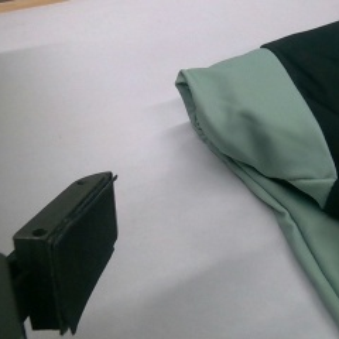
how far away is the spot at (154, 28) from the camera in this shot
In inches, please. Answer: ~11.5 inches
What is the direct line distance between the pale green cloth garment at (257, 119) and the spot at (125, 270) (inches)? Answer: ~3.7 inches
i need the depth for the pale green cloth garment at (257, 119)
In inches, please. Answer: ~5.8 inches
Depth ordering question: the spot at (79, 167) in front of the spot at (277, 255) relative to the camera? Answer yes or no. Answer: no
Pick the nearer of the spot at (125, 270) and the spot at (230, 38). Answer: the spot at (125, 270)
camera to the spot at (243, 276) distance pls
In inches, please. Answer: ~5.2 inches
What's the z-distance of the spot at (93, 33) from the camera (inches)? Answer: ~11.7 inches
